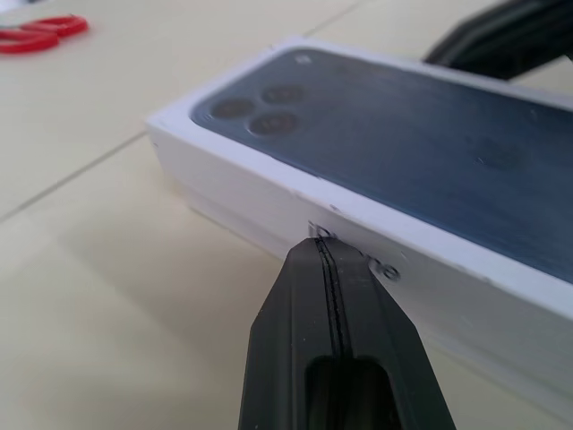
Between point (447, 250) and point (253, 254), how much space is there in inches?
3.08

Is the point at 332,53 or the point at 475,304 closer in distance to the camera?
the point at 475,304

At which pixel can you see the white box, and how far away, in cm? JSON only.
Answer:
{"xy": [241, 223], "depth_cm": 13.0}

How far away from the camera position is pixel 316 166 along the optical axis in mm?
100

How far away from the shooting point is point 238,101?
131 millimetres

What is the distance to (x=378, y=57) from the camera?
0.493ft

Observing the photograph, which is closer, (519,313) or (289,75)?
(519,313)

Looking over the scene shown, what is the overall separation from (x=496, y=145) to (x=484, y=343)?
5.7 cm

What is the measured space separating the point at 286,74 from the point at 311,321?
11.4cm

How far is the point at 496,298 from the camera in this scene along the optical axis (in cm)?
7.4

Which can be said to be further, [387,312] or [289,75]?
[289,75]

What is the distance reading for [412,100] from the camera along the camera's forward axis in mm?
125

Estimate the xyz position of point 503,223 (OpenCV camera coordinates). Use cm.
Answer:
(5.1, 0.2, 8.3)

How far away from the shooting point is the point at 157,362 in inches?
4.32

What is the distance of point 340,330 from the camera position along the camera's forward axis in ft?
0.198

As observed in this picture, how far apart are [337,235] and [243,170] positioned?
1.30 inches

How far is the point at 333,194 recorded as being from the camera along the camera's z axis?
90mm

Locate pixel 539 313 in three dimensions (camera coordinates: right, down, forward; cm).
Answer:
(5.1, 2.0, 7.1)
